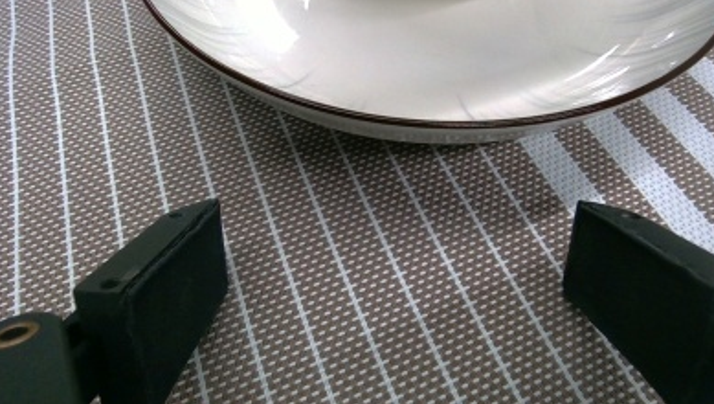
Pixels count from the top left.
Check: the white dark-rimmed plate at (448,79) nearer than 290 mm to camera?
yes
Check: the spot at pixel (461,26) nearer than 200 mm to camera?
yes
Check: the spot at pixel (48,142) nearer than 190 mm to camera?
yes
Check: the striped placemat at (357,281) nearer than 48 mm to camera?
no
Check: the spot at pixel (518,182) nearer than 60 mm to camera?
no
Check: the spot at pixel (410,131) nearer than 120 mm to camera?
yes
